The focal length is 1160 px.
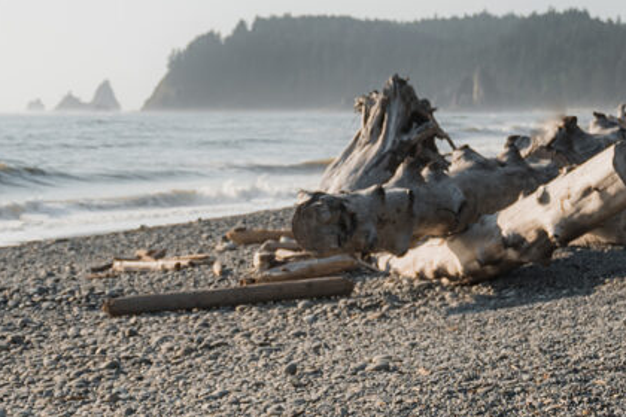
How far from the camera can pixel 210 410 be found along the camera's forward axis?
297 inches

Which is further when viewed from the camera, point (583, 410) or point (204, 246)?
point (204, 246)

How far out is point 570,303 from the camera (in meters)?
9.48

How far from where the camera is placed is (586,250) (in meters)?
11.8

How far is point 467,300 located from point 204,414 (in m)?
3.52

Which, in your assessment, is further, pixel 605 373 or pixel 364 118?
pixel 364 118

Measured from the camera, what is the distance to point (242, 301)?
35.6 ft

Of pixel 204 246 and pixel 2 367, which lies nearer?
pixel 2 367

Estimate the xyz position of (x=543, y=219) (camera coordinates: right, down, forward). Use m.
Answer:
(1.96, 0.10, 9.86)

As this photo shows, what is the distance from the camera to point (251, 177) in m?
34.7

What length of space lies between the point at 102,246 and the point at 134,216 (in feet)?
25.0

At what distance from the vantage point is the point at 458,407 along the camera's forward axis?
22.7ft

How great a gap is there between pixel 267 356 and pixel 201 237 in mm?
8179

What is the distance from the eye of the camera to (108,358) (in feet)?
30.4

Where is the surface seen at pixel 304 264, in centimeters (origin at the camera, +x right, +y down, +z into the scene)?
(-8, 55, 1145)

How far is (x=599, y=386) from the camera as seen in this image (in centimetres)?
697

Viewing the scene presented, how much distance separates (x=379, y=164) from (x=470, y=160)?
0.94 meters

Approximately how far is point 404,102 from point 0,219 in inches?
539

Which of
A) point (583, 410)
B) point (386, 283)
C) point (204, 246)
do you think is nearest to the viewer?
point (583, 410)

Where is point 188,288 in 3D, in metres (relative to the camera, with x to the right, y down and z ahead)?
(-1.32, 0.85, 12.32)

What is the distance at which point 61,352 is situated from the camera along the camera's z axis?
9595 mm

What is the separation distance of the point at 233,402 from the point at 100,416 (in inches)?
34.8

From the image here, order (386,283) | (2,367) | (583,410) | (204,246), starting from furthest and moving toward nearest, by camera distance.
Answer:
(204,246)
(386,283)
(2,367)
(583,410)
